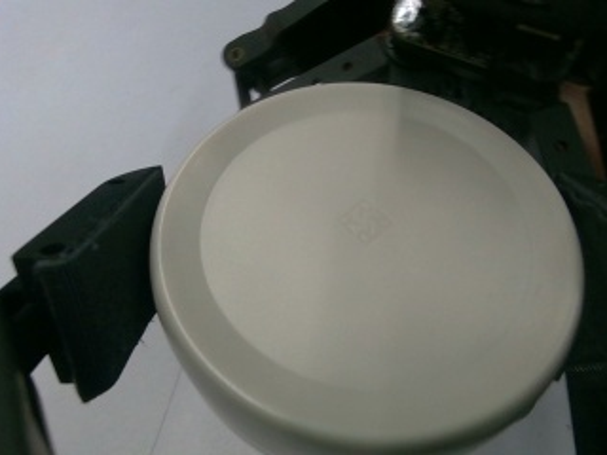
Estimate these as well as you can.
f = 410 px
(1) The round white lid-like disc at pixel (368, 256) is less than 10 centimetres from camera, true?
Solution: yes
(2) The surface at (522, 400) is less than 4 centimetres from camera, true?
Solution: no
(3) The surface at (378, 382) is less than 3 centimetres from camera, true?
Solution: no
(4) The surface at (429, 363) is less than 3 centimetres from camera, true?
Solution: no
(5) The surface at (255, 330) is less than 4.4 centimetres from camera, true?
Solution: no
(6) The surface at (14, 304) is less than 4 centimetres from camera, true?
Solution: no
